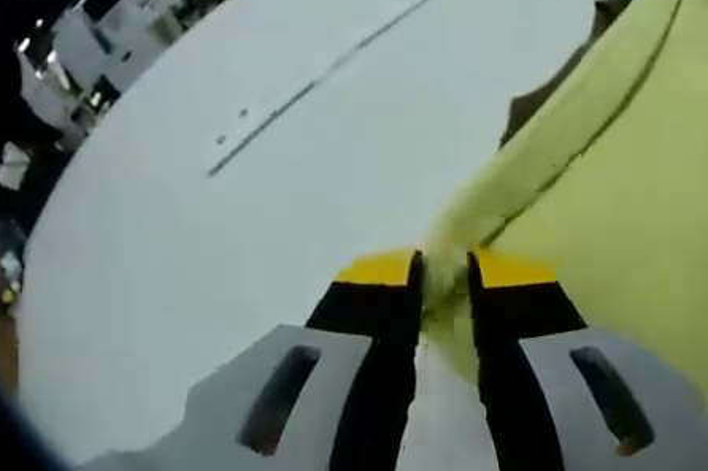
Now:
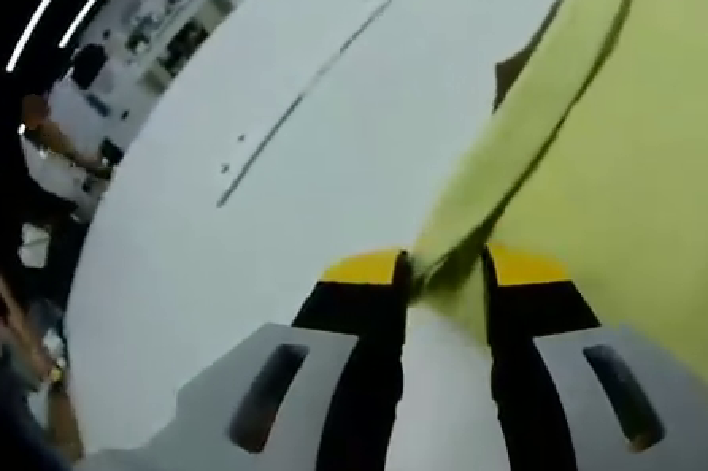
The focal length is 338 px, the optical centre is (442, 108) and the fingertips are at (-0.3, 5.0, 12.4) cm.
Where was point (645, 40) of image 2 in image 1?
[661, 101]
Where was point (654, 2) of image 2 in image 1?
[677, 66]
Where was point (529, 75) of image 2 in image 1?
[545, 117]
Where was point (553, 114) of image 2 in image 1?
[563, 154]
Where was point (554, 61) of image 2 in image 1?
[572, 105]
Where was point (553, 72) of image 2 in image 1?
[568, 119]
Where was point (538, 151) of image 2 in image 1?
[545, 184]
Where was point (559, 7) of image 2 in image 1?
[584, 53]
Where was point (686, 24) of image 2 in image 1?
[702, 96]
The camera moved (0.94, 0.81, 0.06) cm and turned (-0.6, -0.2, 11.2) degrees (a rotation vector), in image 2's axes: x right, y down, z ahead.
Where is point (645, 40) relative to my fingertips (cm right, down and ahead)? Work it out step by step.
Match in image 1: (661, 101)
Lens distortion: too large to triangulate
Estimated depth ~ 15.6 cm
Right of the camera ~ 10.9 cm
Down from the camera ~ -3.7 cm
Offset = (right, down, depth) - fingertips = (10.9, -3.7, 15.6) - (-0.3, 5.0, 12.4) = (11.2, -8.7, 3.2) cm
Between the fingers? no
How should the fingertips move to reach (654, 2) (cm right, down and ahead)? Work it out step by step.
Match in image 1: (677, 66)
Lens distortion: too large to triangulate
Estimated depth ~ 16.8 cm
Right of the camera ~ 12.8 cm
Down from the camera ~ -6.4 cm
Offset = (right, down, depth) - fingertips = (12.8, -6.4, 16.8) - (-0.3, 5.0, 12.4) = (13.1, -11.4, 4.4) cm
Between the fingers? no
